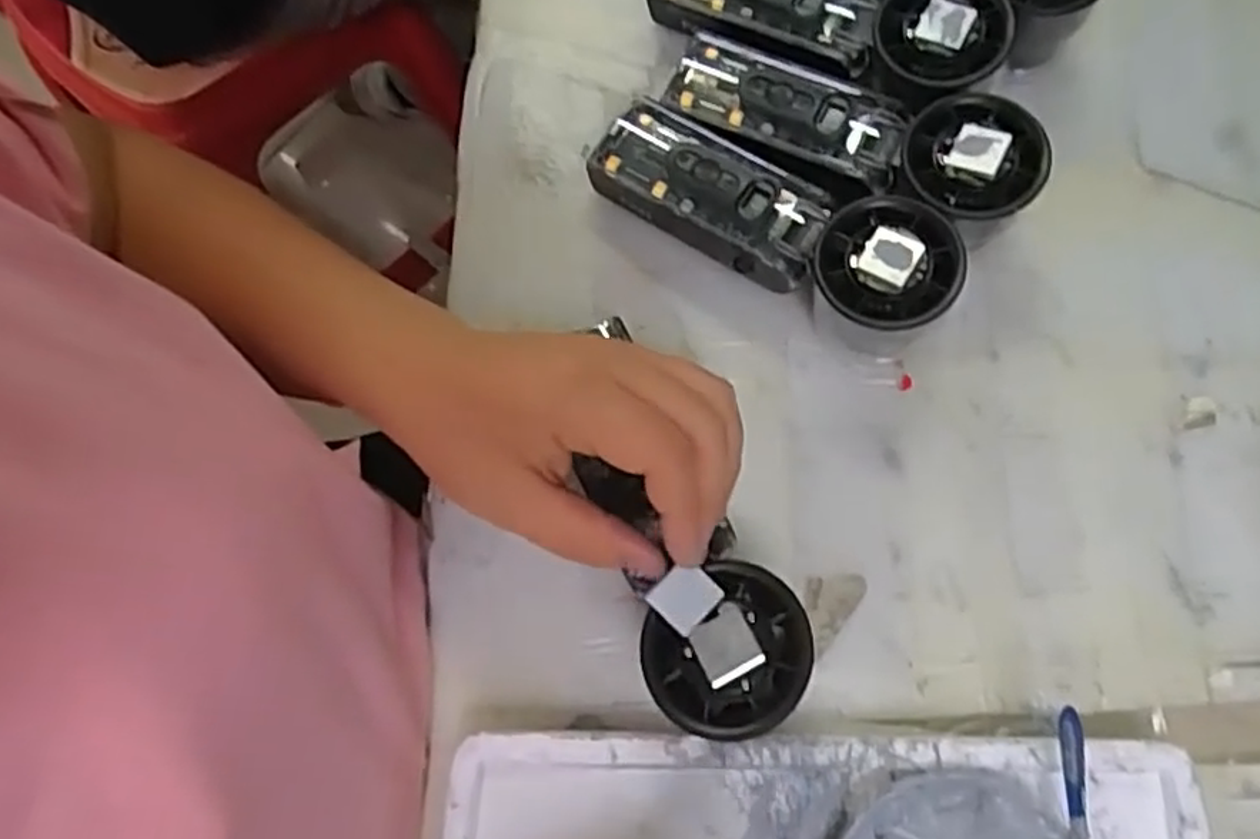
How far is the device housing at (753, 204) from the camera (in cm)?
38.0
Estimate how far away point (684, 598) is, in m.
0.30
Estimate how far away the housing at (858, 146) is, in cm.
38.7
